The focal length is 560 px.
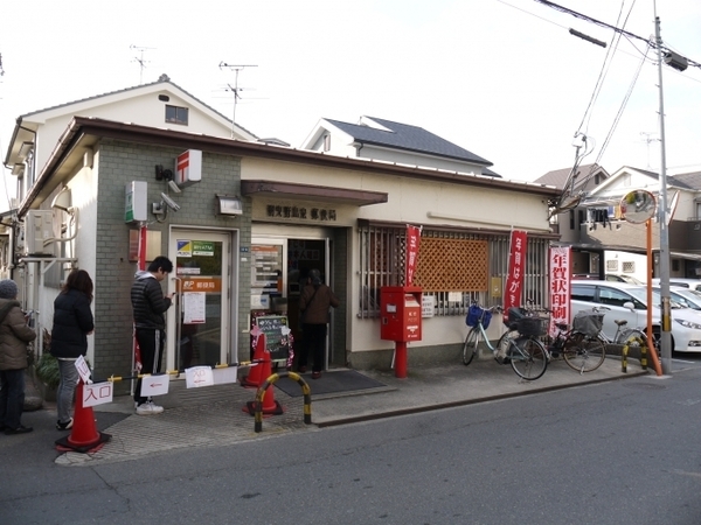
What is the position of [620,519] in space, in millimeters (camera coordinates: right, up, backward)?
(2042, -1945, -4258)

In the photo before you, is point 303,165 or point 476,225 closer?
point 303,165

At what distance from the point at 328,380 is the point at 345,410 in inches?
54.7

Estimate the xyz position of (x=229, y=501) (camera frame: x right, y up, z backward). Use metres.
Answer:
(-1.00, -1.97, -4.65)

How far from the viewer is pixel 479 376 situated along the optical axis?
9992 millimetres

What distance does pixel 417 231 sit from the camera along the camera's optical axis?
10.0 meters

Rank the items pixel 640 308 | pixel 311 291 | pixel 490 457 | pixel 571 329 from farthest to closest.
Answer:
pixel 640 308 > pixel 571 329 > pixel 311 291 > pixel 490 457

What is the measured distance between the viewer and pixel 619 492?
4805 millimetres

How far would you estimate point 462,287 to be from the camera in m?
11.1

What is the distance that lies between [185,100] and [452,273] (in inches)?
647

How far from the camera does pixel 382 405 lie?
7910 mm

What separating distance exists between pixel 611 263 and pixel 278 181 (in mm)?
28306

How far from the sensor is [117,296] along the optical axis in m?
7.76

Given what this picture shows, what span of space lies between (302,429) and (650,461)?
378 centimetres

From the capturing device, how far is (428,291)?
10570 millimetres

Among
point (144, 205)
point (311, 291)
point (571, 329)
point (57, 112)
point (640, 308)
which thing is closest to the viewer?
point (144, 205)

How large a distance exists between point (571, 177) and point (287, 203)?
6.08 m

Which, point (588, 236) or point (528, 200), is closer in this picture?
point (528, 200)

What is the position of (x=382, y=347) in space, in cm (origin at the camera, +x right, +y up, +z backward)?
(58, -152, -1013)

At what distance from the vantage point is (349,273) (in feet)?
32.3

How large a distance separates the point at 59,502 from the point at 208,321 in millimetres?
4246

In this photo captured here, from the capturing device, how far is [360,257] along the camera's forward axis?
9953mm

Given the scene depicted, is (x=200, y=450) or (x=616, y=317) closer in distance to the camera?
(x=200, y=450)
